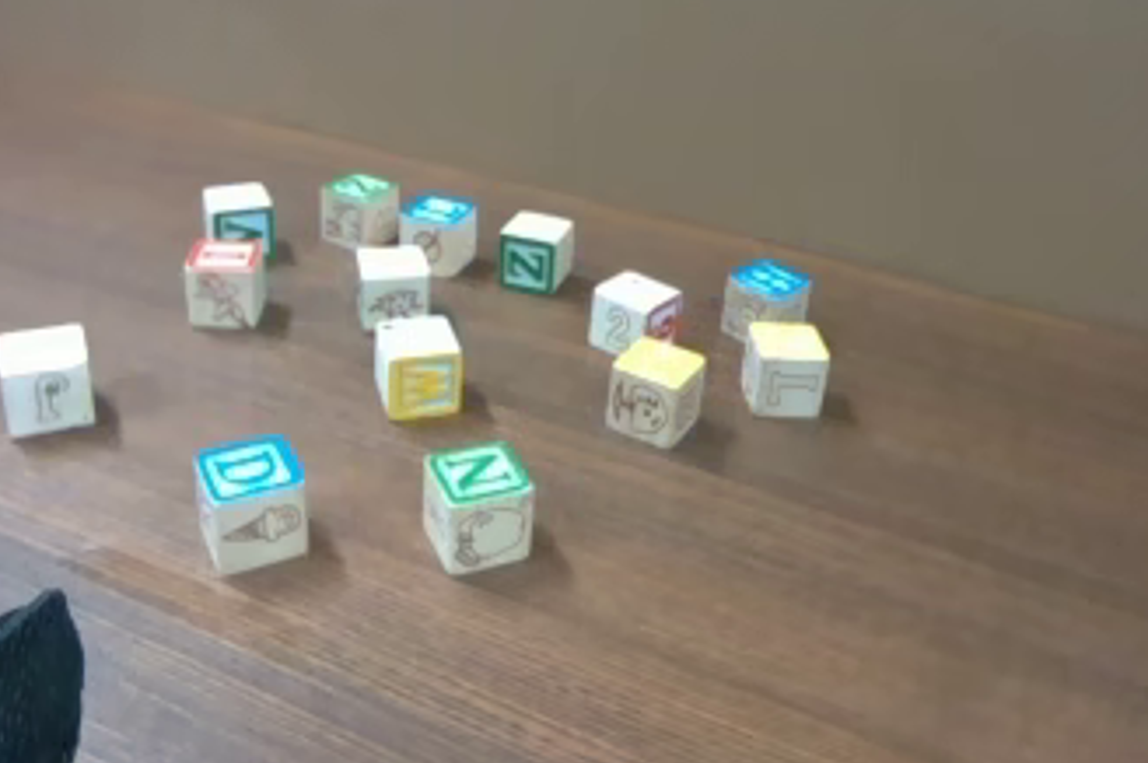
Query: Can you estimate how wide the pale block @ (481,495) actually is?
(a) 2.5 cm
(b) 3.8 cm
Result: (b)
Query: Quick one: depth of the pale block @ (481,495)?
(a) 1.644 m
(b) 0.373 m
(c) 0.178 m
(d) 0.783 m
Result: (b)
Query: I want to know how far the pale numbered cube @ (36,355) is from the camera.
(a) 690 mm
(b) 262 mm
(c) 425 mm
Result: (c)
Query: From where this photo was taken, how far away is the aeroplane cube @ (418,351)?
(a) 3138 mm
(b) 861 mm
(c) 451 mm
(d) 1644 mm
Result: (c)
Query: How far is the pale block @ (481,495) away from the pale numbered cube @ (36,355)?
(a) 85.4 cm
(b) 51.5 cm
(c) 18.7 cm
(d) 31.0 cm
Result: (c)
